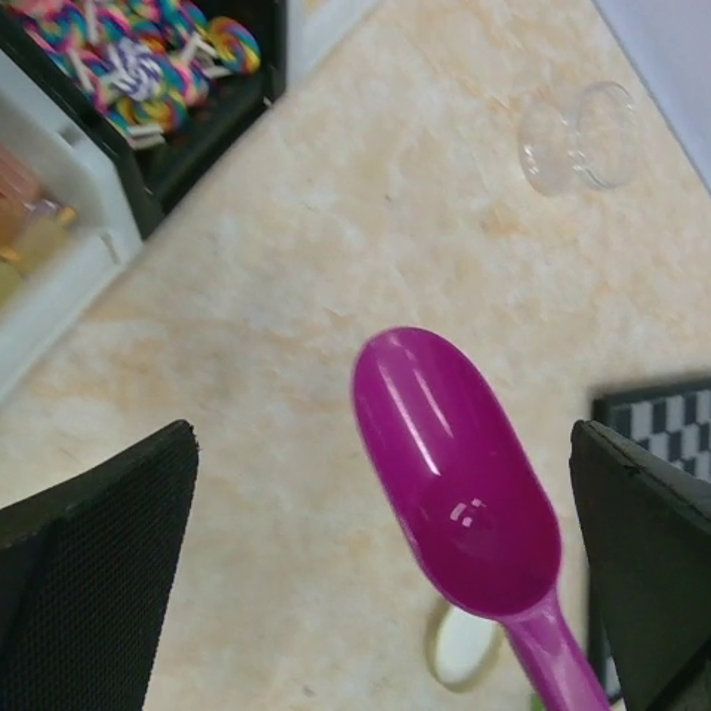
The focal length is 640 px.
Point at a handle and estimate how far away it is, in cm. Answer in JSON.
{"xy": [554, 665], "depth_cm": 24.4}
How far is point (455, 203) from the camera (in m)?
0.486
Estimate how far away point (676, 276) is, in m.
0.720
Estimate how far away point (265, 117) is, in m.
0.379
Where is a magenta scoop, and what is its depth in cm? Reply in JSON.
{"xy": [471, 504], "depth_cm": 25.5}
